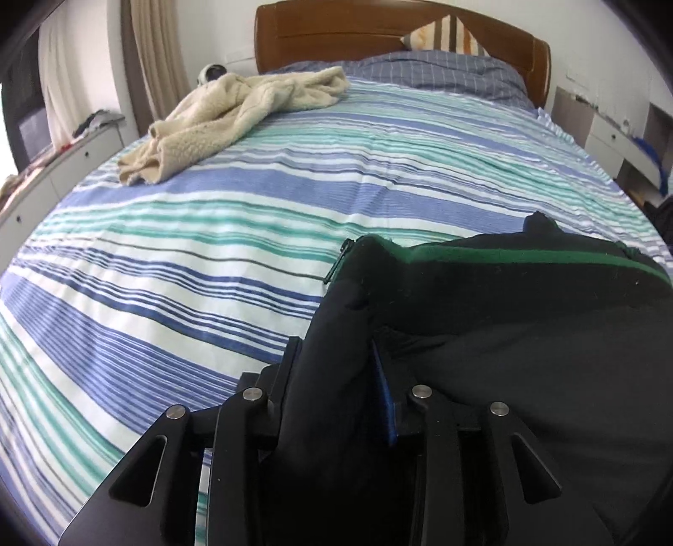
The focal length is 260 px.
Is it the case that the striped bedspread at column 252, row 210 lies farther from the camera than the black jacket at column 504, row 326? Yes
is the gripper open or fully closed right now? it's open, with a gap between its jaws.
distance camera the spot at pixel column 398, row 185 Roughly 24.8cm
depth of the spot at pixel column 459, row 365 Roughly 11.5cm
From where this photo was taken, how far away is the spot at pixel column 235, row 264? Roughly 17.4cm
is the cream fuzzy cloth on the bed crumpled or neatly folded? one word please crumpled
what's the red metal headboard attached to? the headboard is actually brown and looks wooden, and it's at the head of the bed.
